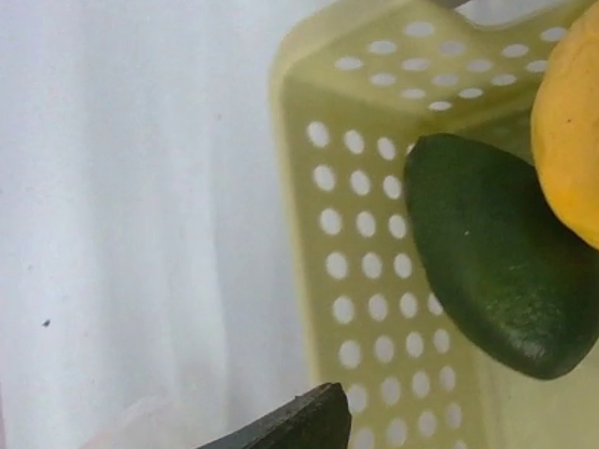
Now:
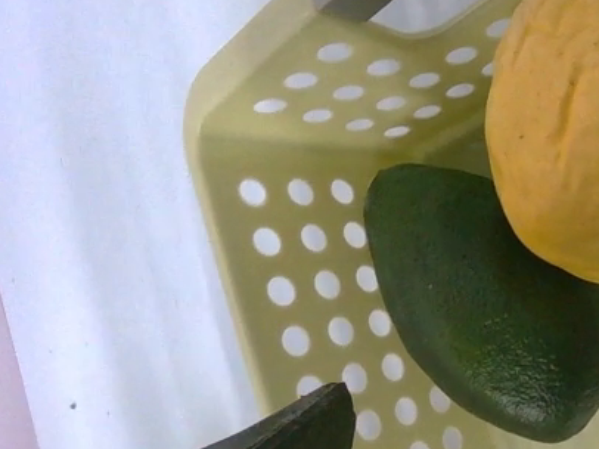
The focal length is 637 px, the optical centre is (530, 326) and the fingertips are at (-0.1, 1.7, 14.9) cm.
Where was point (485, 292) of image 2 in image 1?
[513, 243]
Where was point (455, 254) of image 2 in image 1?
[490, 210]
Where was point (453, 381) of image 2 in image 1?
[471, 314]
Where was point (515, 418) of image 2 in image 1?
[519, 352]
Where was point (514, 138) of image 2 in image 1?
[562, 121]
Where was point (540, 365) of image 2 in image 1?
[549, 309]
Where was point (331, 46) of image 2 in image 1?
[417, 23]
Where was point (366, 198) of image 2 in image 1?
[408, 157]
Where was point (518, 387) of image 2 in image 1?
[528, 324]
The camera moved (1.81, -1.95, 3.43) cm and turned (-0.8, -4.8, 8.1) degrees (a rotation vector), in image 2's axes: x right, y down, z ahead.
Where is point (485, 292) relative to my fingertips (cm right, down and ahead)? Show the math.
Same point in image 1: (513, 243)
Lens distortion: small
With the camera's turn undone = (513, 243) rotated by (0.8, 4.8, -8.1) degrees = (554, 233)
Parallax in x = 554 − 485 = 69 px
Pixels from centre = 554 − 530 = 24 px
Depth = (focal length × move right − pixels from centre × move ahead) ÷ parallax = (637 × 1.81 − 24 × 3.43) ÷ 69 = (1152.97 − 82.32) ÷ 69 = 1070.65 ÷ 69 = 15.5 cm
Right of the camera = (x − centre x) × depth ÷ focal length = (485 − 530) × 15.5 ÷ 637 = -1.1 cm
Down from the camera = (y − centre y) × depth ÷ focal length = (292 − 326) × 15.5 ÷ 637 = -0.8 cm
From the fingertips = (right, down, depth) − fingertips = (-1.1, -0.8, 15.5) − (-0.1, 1.7, 14.9) = (-1.0, -2.5, 0.6) cm
Would closing now pinch that exact spot? no
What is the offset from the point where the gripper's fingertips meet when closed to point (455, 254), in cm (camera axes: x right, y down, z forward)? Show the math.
Same point in image 1: (490, 210)
Lens distortion: small
With the camera's turn undone = (490, 210) rotated by (0.8, 4.8, -8.1) degrees = (527, 204)
Parallax in x = 527 − 455 = 72 px
Pixels from centre = 527 − 530 = -3 px
Depth = (focal length × move right − pixels from centre × move ahead) ÷ parallax = (637 × 1.81 − (-3) × 3.43) ÷ 72 = (1152.97 − (-10.29)) ÷ 72 = 1163.26 ÷ 72 = 16.2 cm
Right of the camera = (x − centre x) × depth ÷ focal length = (455 − 530) × 16.2 ÷ 637 = -1.9 cm
Down from the camera = (y − centre y) × depth ÷ focal length = (254 − 326) × 16.2 ÷ 637 = -1.8 cm
From the fingertips = (right, down, depth) − fingertips = (-1.9, -1.8, 16.2) − (-0.1, 1.7, 14.9) = (-1.8, -3.5, 1.3) cm
Would closing now pinch that exact spot? no
